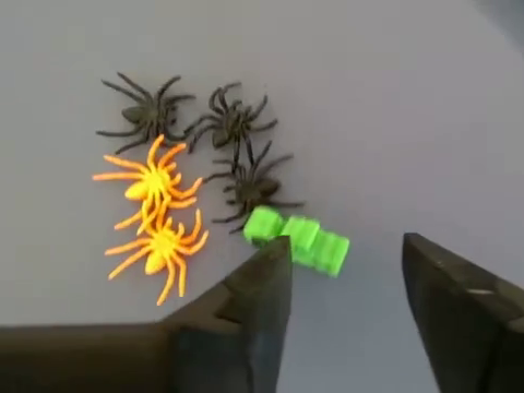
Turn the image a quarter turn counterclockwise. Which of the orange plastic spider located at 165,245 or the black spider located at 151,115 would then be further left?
The black spider
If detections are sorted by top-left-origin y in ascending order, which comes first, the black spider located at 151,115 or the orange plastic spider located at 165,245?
The black spider
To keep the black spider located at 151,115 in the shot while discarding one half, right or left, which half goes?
Right
